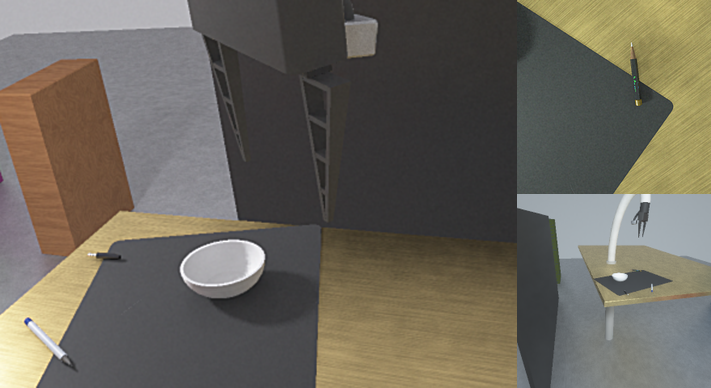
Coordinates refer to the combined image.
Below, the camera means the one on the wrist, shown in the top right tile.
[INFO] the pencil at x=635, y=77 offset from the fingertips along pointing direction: 232 millimetres
